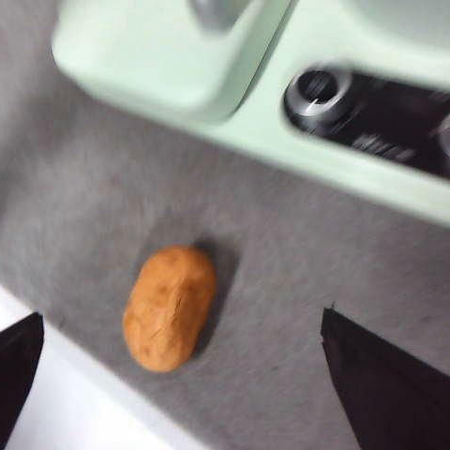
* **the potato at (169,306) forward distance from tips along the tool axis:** 143 millimeters
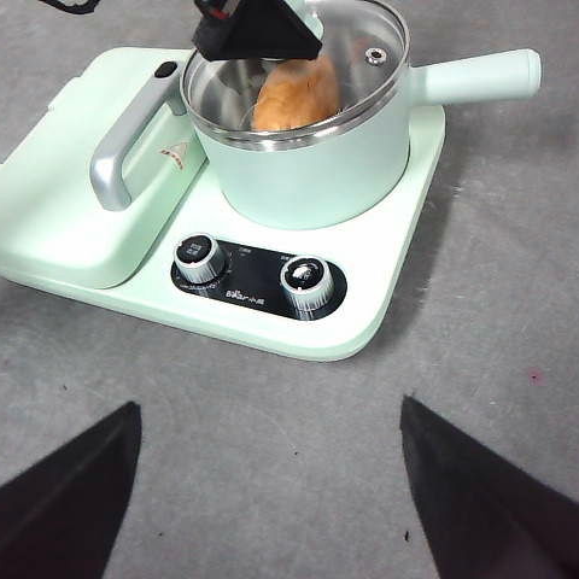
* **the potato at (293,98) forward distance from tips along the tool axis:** 278 millimeters
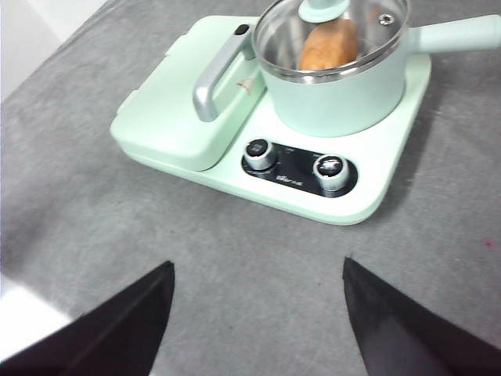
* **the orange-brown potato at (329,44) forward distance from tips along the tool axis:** 274 millimeters
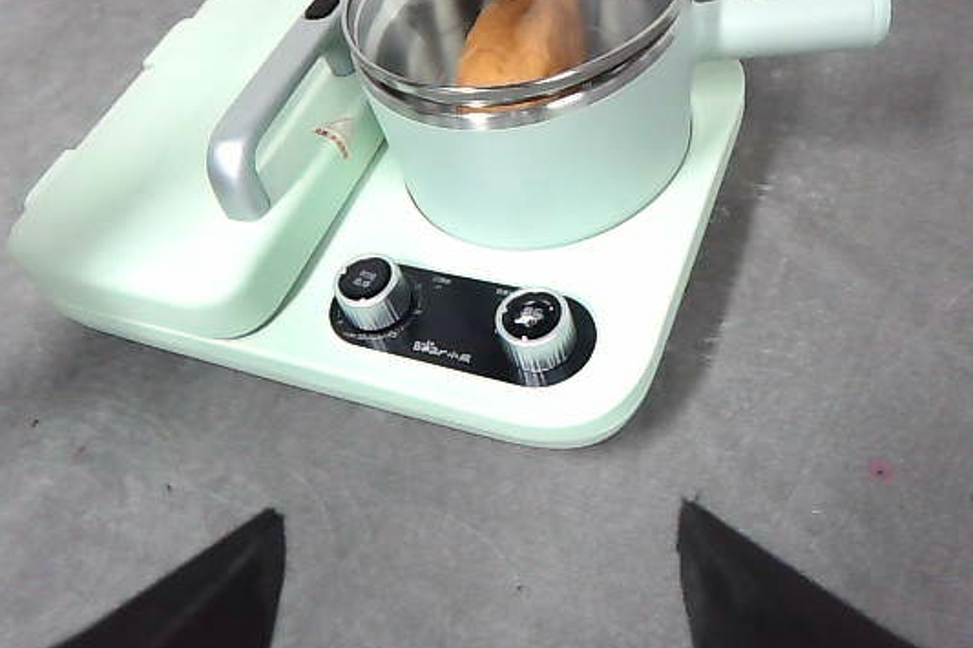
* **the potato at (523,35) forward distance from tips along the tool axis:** 282 millimeters
